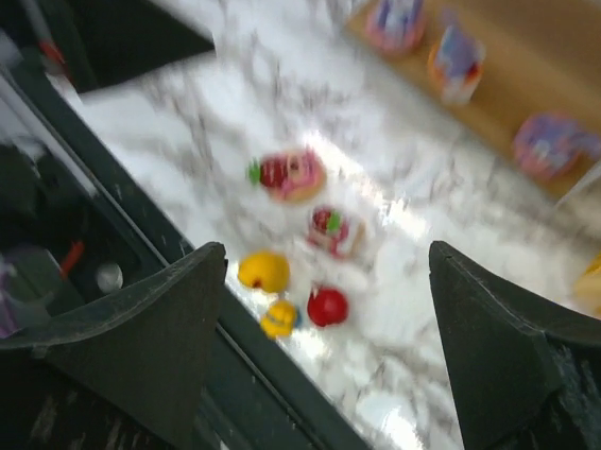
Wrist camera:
Q1. Determine whether the strawberry at (270,173) is narrower than 0.9 inches.
A. No
B. Yes
A1. A.

Q2. please estimate depth for the strawberry at (270,173)
A. 15.2 inches
B. 30.5 inches
A2. A.

